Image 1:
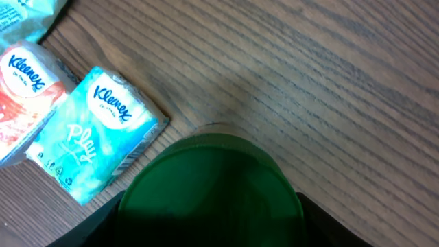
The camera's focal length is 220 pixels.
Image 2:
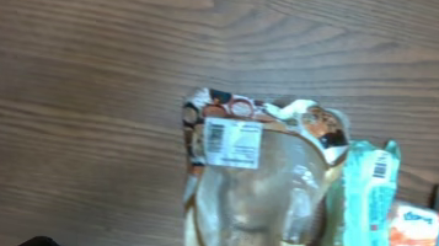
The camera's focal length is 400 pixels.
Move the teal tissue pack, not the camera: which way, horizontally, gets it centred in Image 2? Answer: left
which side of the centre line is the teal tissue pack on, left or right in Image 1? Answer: left
